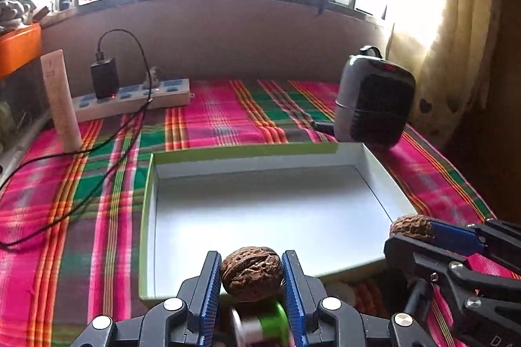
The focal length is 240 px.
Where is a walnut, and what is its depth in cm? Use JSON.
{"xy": [251, 272], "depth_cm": 10.2}
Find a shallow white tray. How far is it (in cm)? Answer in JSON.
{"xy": [328, 203], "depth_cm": 23.9}
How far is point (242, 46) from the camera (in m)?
0.484
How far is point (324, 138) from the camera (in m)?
0.329
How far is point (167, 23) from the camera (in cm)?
39.9
